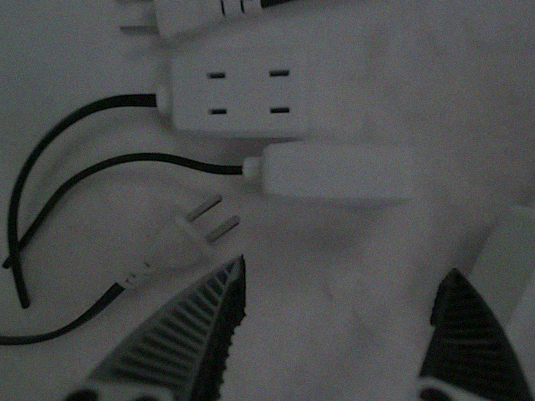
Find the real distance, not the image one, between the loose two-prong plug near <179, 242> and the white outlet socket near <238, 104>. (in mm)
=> 53
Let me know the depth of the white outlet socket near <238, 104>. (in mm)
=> 123
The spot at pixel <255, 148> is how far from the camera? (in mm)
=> 140
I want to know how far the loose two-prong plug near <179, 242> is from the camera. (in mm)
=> 136
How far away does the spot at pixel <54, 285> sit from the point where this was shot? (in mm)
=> 158
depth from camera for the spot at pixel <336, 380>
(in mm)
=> 155
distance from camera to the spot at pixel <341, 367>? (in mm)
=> 153
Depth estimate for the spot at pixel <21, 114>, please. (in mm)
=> 145
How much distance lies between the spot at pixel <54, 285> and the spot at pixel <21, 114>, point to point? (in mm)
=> 70
